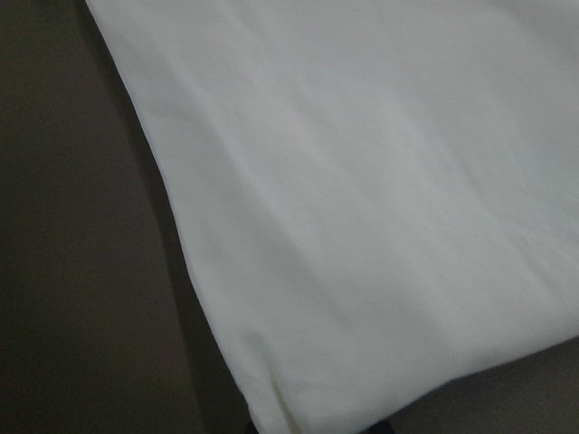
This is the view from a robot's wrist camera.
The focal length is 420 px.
Say the depth of point (112,303). In centimeters, please.

About 16.5 cm

Which has the lower depth value, point (407,58) or point (289,302)?

Point (289,302)

How far does point (407,58) sit from point (247,261) in centimeters?

About 12.4 cm

Tell me the distance from the viewpoint to point (247,261). In centimeters, please.

About 17.1 cm

Depth reading at point (118,277) in centimeters?

About 16.7 cm

What's the range from the camera to point (374,197) in centimeters?

About 18.2 cm

What's the z-distance of point (462,400) from the camera in centimeters?

About 17.1 cm

What's the spatial distance between point (462,400) and point (374,197) in centimeters?

About 9.0 cm

